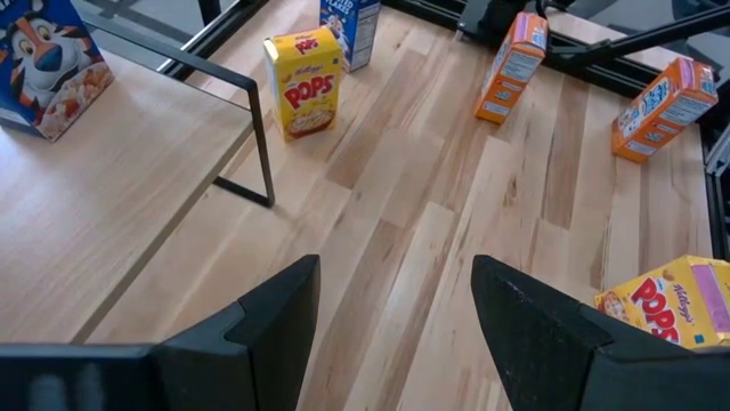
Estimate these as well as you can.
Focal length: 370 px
Seen from the camera, the point at 684,66 lies further off than the shelf near 126,195 by about 0.211 m.
The point at 254,176 appears at a camera distance of 0.441 m.
As far as I can tell, the point at 505,369 is 0.086 m from the camera.
Seen from the camera, of the point at 572,291 and the point at 493,391 the further one is the point at 572,291.
Measured in 3D, the distance from the point at 572,291 to the point at 505,369 is 0.394 m.
In the real scene, the point at 254,176 and the point at 390,270 are separated by 0.195 m, point to point.
The camera is separated from the point at 329,257 by 0.402 m.
